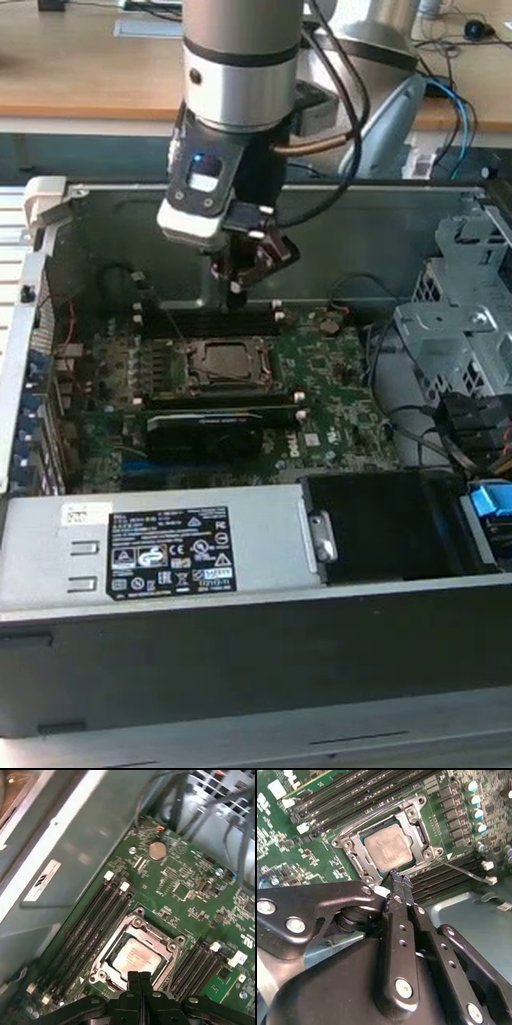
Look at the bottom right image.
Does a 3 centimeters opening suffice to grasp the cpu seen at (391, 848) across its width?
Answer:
No
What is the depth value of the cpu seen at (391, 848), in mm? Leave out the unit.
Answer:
214
